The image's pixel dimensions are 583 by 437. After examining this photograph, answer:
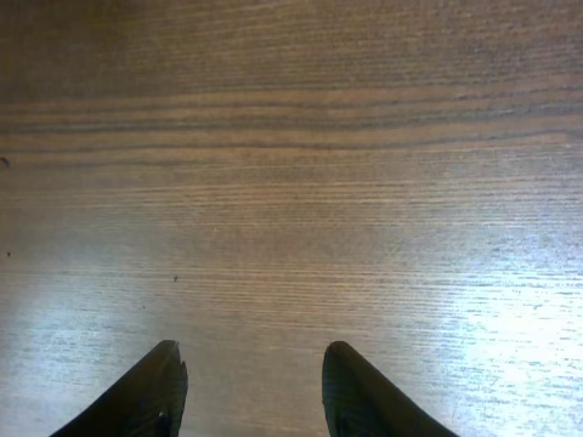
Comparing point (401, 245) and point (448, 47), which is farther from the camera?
point (401, 245)

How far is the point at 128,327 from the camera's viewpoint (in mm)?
246

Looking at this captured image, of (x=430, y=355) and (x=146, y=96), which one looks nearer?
(x=146, y=96)

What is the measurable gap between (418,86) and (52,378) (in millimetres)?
301

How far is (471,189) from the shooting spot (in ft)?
0.66

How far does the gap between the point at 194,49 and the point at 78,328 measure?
0.19 m

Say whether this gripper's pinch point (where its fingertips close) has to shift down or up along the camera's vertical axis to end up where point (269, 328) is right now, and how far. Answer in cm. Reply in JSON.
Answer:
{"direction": "down", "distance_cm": 3.1}

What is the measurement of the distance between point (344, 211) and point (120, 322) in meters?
0.16

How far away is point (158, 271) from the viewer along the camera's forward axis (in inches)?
9.12

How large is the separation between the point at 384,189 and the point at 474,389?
12.7cm

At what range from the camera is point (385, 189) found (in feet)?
0.67

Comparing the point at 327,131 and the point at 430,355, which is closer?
the point at 327,131

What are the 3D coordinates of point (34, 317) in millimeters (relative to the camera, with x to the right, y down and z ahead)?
(-176, 68, 253)

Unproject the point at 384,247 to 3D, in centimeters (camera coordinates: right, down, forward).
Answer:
(4.8, 1.5, 21.3)

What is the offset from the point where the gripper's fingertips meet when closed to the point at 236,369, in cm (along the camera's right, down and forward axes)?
(-2.5, 6.1, 15.1)

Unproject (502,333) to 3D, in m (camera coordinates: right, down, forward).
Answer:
(0.111, 0.061, 0.220)

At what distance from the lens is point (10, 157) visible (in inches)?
8.67

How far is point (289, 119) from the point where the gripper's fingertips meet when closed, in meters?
0.13

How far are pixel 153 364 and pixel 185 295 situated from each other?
0.16m

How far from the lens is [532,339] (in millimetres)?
219

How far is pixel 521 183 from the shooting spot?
197 millimetres

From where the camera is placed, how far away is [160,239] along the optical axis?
22.5 cm

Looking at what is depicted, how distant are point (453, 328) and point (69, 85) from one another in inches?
9.76

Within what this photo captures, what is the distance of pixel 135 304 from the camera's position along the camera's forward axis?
0.24 meters

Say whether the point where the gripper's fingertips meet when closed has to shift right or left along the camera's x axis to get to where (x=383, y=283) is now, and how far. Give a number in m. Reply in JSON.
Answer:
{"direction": "right", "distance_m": 0.059}
